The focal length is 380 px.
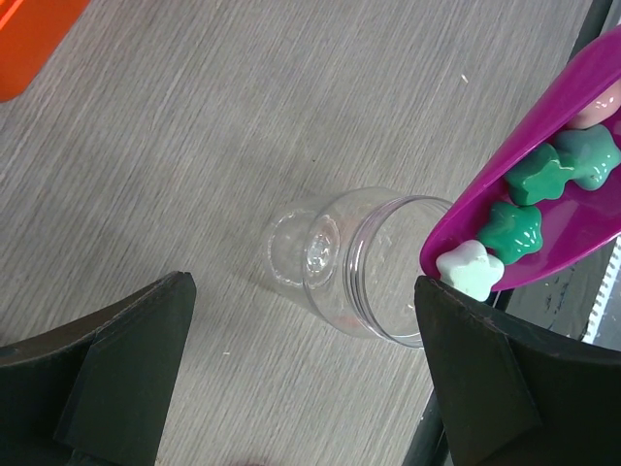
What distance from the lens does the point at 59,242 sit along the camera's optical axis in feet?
0.70

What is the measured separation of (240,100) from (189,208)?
77mm

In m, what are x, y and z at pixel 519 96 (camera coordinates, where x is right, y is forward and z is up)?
(0.188, 0.340, 0.125)

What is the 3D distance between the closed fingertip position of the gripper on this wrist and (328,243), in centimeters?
2.6

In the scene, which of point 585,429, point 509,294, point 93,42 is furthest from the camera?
point 509,294

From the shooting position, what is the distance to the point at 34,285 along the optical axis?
8.23 inches

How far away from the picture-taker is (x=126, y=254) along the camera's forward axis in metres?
0.23

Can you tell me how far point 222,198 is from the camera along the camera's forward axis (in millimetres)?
246

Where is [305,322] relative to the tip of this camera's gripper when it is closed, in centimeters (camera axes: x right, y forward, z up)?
(-0.1, 12.1, -4.4)

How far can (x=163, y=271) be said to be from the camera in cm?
23.4

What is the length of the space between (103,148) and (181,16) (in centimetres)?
9.4

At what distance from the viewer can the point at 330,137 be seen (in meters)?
0.27

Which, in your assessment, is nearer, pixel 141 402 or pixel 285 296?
pixel 141 402

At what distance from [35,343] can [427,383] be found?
29.6 cm

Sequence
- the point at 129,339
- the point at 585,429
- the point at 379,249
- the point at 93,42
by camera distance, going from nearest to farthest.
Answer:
1. the point at 585,429
2. the point at 129,339
3. the point at 379,249
4. the point at 93,42

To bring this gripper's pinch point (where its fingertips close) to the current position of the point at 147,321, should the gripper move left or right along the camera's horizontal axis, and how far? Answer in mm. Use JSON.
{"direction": "left", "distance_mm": 43}

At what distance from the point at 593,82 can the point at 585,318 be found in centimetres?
35.7

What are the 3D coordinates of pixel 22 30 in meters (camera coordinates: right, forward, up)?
(-0.132, 0.173, 0.094)

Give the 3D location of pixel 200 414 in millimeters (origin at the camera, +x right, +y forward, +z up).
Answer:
(-72, 245, -116)

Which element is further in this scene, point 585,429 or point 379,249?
point 379,249

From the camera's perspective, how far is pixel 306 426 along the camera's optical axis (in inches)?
10.77

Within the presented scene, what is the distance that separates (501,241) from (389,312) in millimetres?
49

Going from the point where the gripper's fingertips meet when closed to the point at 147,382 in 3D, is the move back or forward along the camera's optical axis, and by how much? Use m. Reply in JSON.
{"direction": "back", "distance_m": 0.042}

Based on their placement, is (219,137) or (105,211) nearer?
(105,211)

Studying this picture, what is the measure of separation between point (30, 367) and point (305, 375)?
227 millimetres

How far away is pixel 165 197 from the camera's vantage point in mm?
233

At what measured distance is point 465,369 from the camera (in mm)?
103
